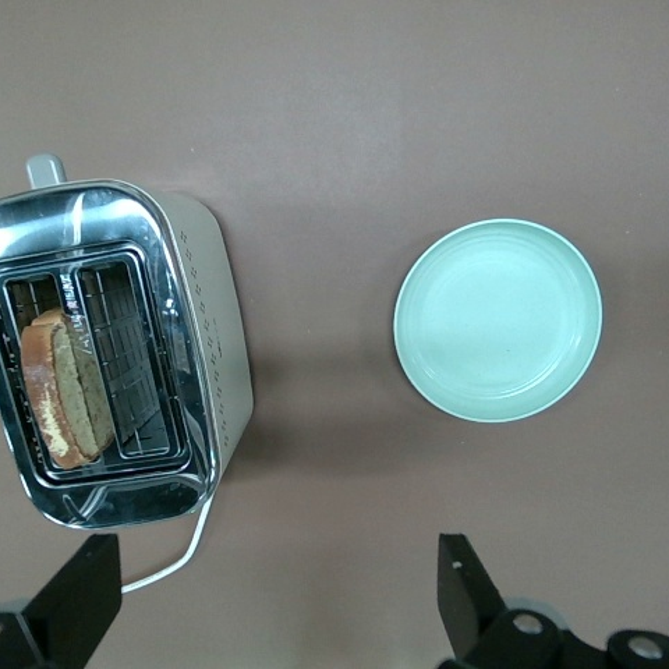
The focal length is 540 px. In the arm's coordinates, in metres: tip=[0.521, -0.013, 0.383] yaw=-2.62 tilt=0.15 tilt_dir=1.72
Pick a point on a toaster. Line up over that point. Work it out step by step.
Toaster: pixel (130, 261)
Where the gripper would land: (325, 315)
Gap right in the picture ≈ -0.123 m
Gap up in the picture ≈ 0.071 m
Picture right, in the arm's axes = (cos(yaw), sin(yaw)) = (cos(-2.62), sin(-2.62)) = (-0.867, -0.498)
Picture up, in the arm's axes = (-sin(yaw), cos(yaw)) = (0.498, -0.867)
Move = gap right × picture right + gap up × picture up = -0.123 × (-0.867, -0.498) + 0.071 × (0.498, -0.867) = (0.142, 0.000) m
Goal = tip + move = (0.521, -0.013) + (0.142, 0.000) = (0.663, -0.013) m
Length of the move = √(0.142² + 0.000²) = 0.142 m
Already lined up (within 0.02 m)? 0.142 ≥ 0.02, so no
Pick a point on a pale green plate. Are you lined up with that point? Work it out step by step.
Pale green plate: pixel (498, 312)
Where the gripper would land: (325, 315)
Gap right in the picture ≈ 0.170 m
Gap up in the picture ≈ 0.000 m
Picture right, in the arm's axes = (cos(yaw), sin(yaw)) = (cos(-2.62), sin(-2.62)) = (-0.867, -0.498)
Picture up, in the arm's axes = (-sin(yaw), cos(yaw)) = (0.498, -0.867)
Move = gap right × picture right + gap up × picture up = 0.170 × (-0.867, -0.498) + 0.000 × (0.498, -0.867) = (-0.147, -0.085) m
Goal = tip + move = (0.521, -0.013) + (-0.147, -0.085) = (0.374, -0.098) m
Length of the move = √((-0.147)² + (-0.085)²) = 0.170 m
Lined up (within 0.02 m)? 0.170 ≥ 0.02, so no
